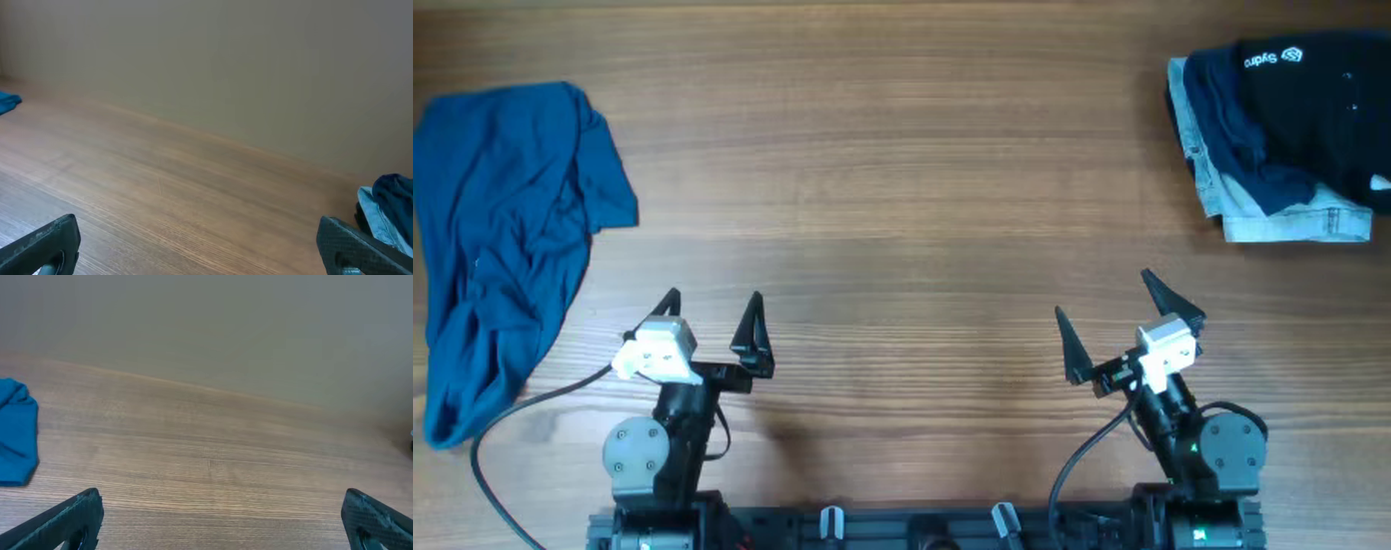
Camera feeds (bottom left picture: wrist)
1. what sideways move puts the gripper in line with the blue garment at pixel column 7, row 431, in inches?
11.1 inches to the left
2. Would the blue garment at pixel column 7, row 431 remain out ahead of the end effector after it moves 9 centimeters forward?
yes
